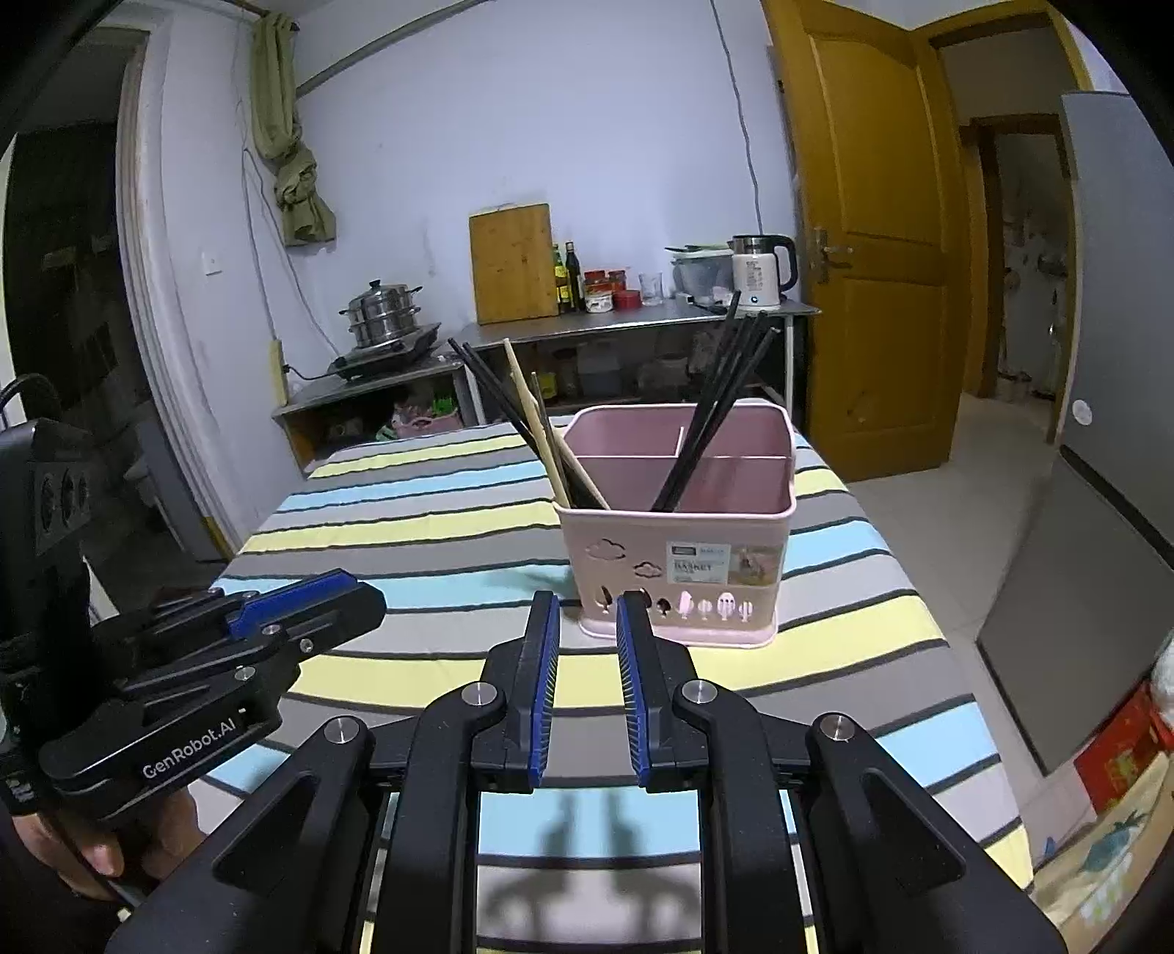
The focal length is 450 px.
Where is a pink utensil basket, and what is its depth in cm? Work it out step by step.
Location: (706, 564)
Edges: (561, 523), (789, 523)
Size in pixels = 789 − 561 = 228 px
Physical size ≈ 13.6 cm
Distance = focal length × physical size ÷ size in pixels = 450 × 13.6 ÷ 228 = 26.8 cm
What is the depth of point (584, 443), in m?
0.330
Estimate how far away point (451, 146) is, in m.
1.294
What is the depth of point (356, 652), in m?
0.329
